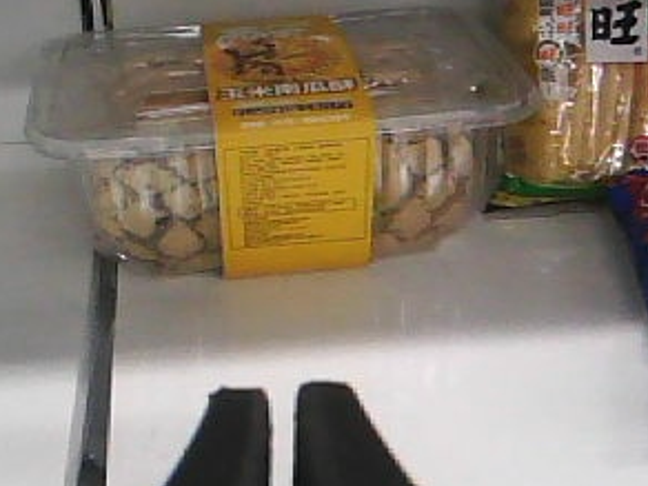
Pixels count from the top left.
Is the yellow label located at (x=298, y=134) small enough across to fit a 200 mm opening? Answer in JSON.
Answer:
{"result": true}
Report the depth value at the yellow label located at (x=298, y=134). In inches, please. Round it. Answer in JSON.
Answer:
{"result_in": 19}
